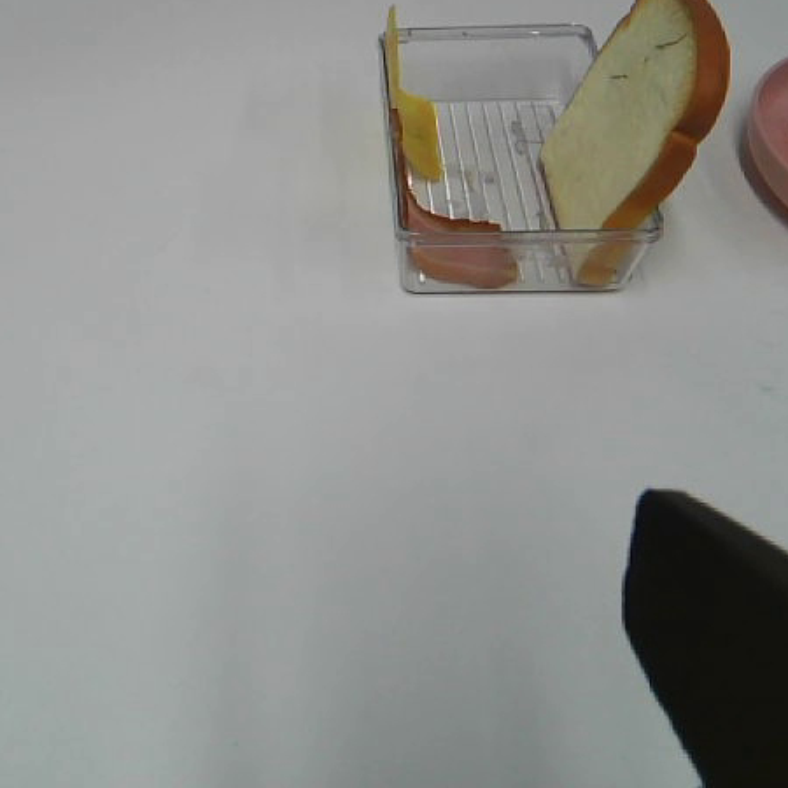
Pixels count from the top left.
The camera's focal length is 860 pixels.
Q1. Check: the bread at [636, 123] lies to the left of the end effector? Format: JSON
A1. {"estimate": false}

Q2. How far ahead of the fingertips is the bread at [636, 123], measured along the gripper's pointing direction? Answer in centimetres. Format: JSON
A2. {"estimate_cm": 33}

